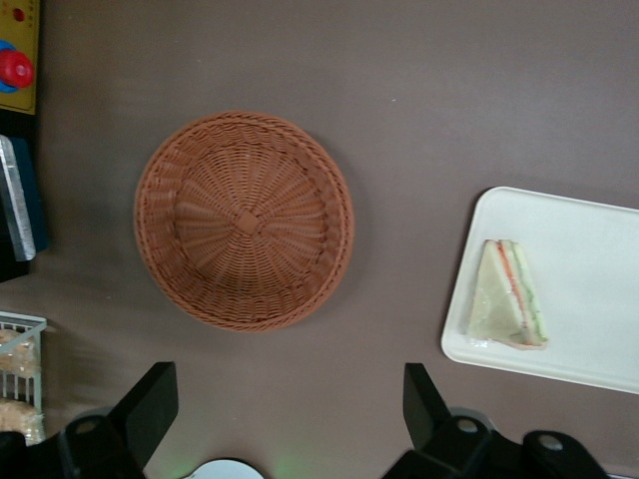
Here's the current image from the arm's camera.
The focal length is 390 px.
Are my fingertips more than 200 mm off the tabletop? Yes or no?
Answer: yes
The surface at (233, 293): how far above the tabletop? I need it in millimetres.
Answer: 19 mm
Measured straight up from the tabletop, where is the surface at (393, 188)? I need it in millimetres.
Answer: 0 mm
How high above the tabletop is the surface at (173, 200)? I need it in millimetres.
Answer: 17 mm
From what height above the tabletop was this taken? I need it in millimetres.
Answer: 547 mm
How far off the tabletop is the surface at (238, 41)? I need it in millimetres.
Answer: 0 mm
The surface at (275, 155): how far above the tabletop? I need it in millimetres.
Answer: 17 mm
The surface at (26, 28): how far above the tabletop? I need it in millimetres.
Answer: 29 mm
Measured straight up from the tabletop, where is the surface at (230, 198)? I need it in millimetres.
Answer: 15 mm
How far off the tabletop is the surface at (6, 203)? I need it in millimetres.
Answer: 112 mm
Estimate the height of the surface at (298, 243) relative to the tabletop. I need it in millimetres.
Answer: 17 mm
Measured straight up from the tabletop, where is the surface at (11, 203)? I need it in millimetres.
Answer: 112 mm
